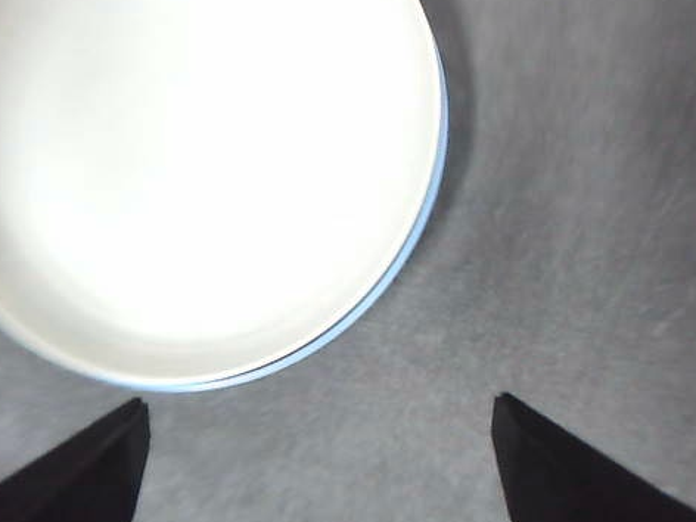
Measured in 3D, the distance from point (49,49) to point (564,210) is 233 mm.
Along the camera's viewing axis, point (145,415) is 120 mm out.
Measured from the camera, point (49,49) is 295 mm away.
